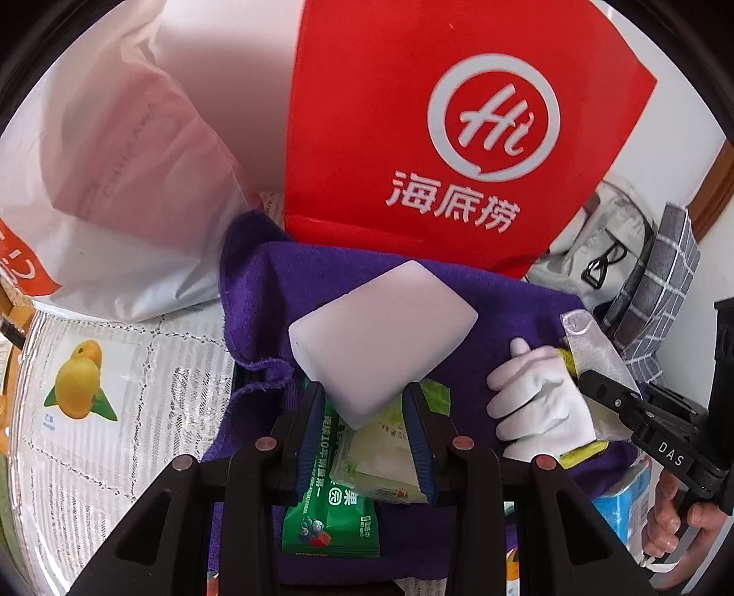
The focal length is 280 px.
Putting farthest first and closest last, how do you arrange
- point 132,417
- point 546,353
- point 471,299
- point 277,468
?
point 471,299 → point 546,353 → point 132,417 → point 277,468

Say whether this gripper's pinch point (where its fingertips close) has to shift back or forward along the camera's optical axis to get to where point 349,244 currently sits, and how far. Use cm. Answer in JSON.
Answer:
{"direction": "forward", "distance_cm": 7.3}

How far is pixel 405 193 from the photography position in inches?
6.48

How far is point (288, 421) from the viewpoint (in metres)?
0.092

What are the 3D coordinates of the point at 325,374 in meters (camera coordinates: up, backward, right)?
(-0.021, -0.106, -0.014)

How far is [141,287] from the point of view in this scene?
132 mm

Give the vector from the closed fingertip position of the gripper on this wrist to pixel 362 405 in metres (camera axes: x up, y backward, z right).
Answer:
(0.003, 0.030, 0.000)

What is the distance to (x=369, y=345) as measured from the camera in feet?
0.364

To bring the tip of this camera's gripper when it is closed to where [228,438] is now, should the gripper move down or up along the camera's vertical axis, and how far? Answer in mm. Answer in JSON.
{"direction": "down", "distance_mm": 20}

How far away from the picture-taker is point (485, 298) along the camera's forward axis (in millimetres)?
231

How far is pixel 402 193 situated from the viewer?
0.541ft

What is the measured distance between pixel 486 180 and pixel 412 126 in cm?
6.0

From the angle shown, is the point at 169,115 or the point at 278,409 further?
the point at 278,409

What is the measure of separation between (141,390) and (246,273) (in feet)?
0.368

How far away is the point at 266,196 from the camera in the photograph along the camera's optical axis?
0.842ft

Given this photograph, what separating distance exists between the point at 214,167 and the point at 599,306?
409mm

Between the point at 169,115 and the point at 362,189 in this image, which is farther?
the point at 362,189

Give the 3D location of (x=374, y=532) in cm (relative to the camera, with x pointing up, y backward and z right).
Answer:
(-12.5, -12.9, 0.7)

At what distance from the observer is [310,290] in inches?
7.85

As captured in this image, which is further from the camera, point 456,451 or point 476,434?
point 476,434

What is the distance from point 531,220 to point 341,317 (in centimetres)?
16.8

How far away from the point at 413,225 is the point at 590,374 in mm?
170

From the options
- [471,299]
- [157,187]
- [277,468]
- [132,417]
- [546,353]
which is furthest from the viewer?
[471,299]

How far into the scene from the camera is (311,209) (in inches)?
7.04

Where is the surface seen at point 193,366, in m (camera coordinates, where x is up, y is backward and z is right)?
(-0.032, -0.166, -0.115)

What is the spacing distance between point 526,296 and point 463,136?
16.9 centimetres

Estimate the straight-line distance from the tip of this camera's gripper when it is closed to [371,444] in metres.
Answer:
0.030
